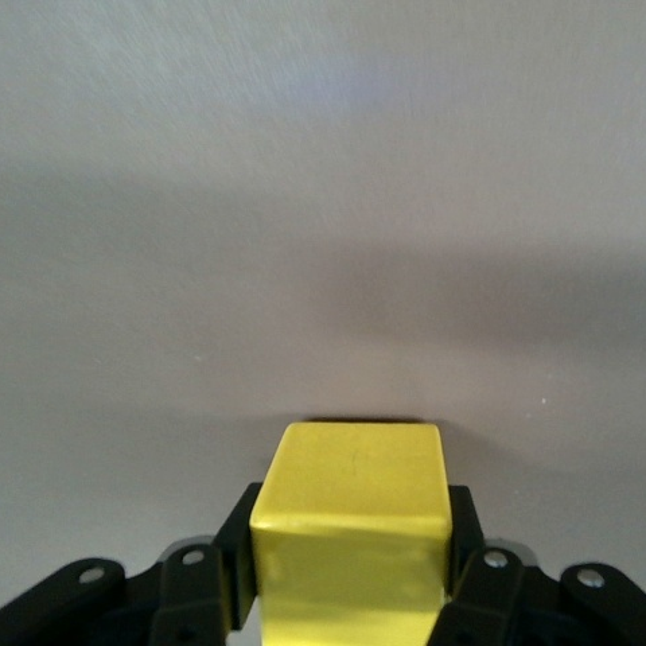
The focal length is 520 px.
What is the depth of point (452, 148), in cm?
15.0
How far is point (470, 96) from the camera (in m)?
0.15
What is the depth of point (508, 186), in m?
0.15
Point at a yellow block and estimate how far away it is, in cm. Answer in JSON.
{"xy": [353, 524], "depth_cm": 12.9}
